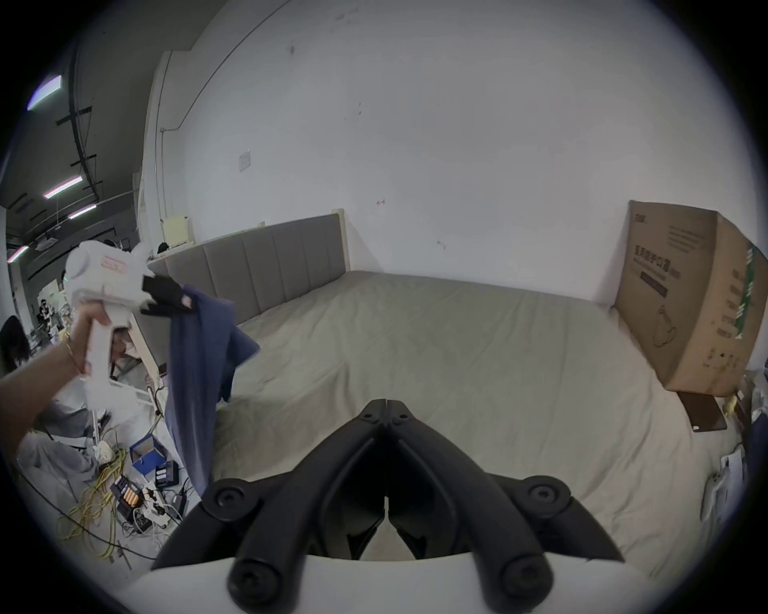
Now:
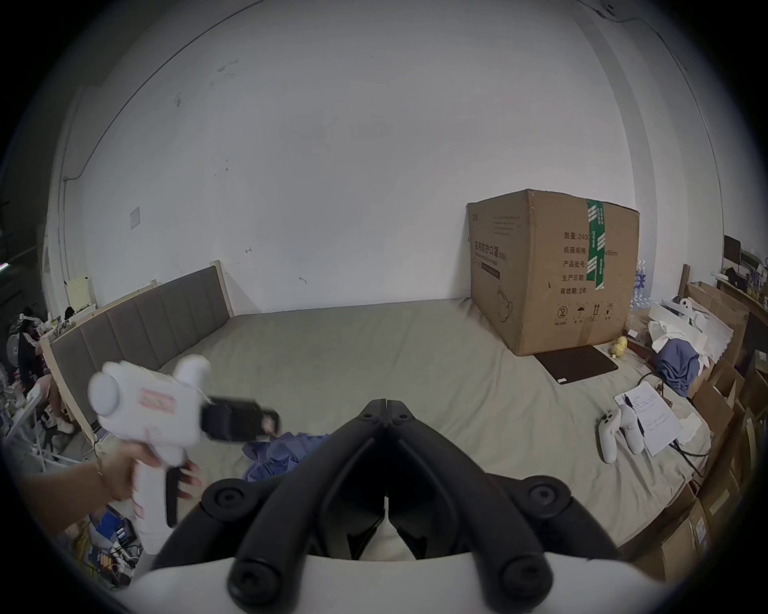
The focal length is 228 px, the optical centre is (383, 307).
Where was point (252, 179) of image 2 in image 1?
[390, 126]
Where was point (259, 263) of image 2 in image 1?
[391, 218]
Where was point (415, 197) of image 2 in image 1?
[579, 178]
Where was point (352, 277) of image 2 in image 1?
[499, 252]
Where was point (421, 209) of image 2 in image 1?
[584, 193]
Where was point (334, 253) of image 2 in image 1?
[483, 222]
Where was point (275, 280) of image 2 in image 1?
[407, 239]
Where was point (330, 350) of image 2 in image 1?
[483, 335]
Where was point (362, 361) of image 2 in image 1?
[525, 359]
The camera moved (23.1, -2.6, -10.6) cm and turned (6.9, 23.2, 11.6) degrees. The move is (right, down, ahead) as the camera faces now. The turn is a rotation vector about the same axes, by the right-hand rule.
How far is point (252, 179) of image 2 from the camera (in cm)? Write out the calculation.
Match in image 1: (390, 126)
Lens distortion: too large to triangulate
Depth by eye ~ 102.6 cm
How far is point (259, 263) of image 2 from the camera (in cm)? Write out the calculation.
Match in image 1: (391, 218)
Lens distortion: too large to triangulate
Depth by eye ~ 120.2 cm
